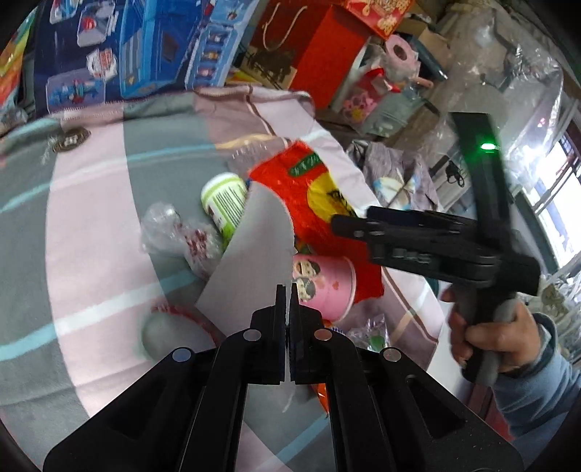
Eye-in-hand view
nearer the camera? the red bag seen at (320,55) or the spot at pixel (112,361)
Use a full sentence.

Between the red bag seen at (320,55) and the spot at pixel (112,361), the lens is nearest to the spot at pixel (112,361).

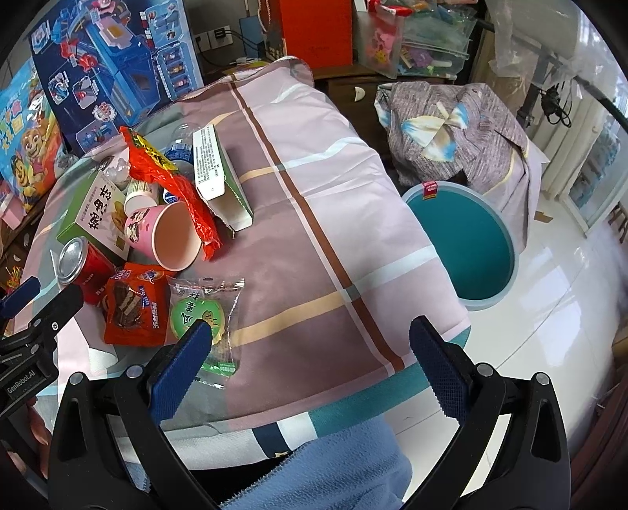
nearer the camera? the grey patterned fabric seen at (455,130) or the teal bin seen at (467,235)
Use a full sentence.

Between the grey patterned fabric seen at (455,130) and the teal bin seen at (467,235), the lens is nearest to the grey patterned fabric.

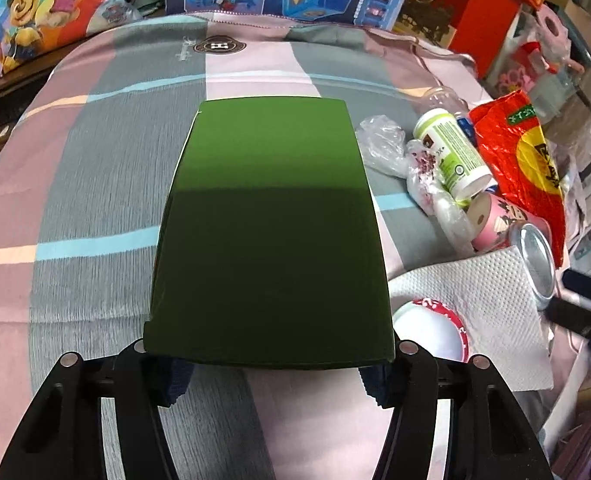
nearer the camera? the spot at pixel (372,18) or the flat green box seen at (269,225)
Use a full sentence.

Between the spot at pixel (372,18) and the flat green box seen at (269,225), the lens is nearest to the flat green box seen at (269,225).

